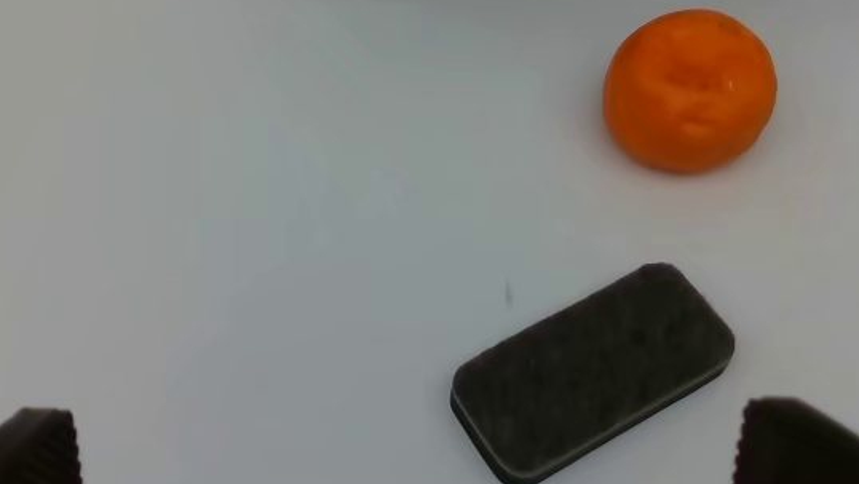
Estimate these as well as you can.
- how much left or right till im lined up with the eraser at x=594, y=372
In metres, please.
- right by 0.082 meters
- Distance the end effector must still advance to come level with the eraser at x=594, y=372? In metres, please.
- 0.220 meters
